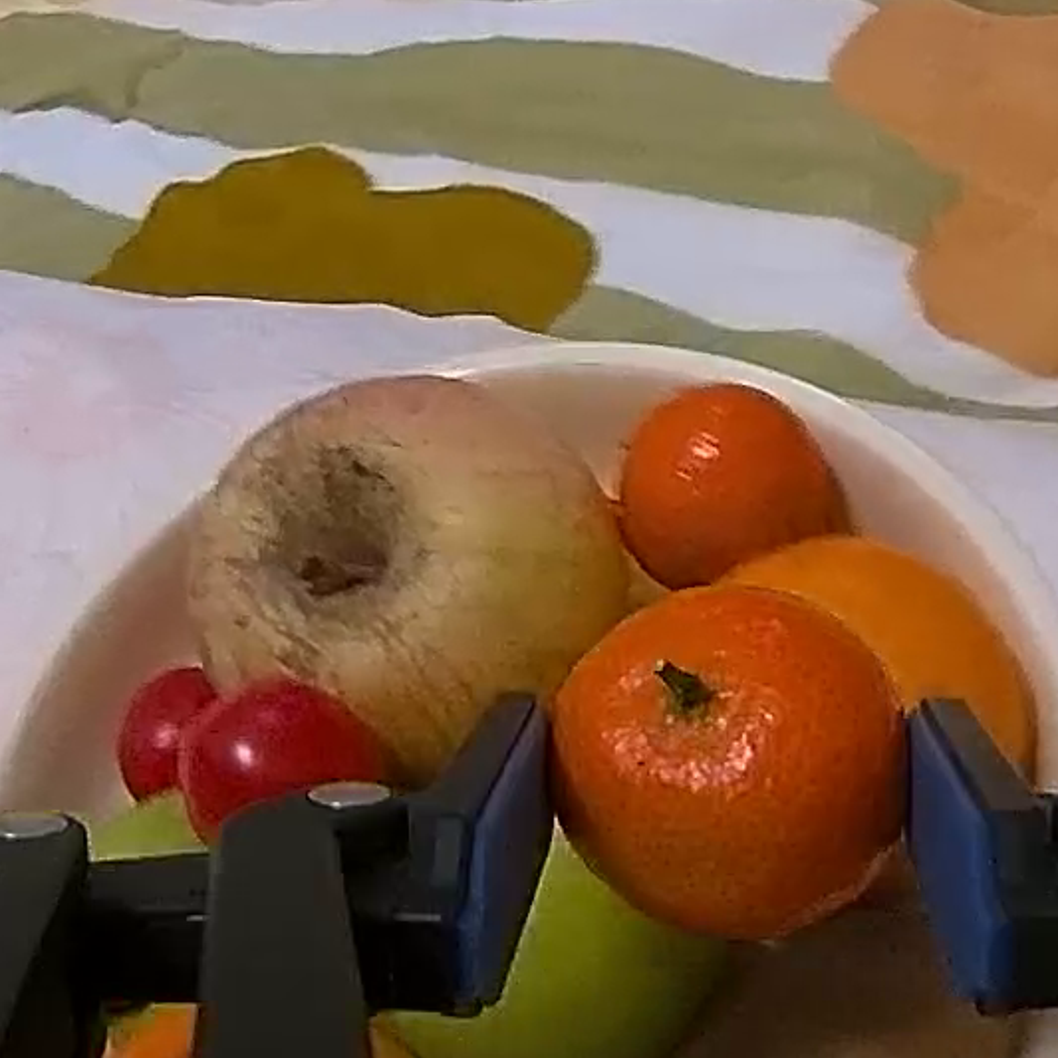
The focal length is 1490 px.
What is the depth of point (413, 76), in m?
0.699
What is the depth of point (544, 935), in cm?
18.8
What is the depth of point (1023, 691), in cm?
21.7
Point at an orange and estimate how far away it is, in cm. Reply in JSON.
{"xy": [721, 739], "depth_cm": 13.1}
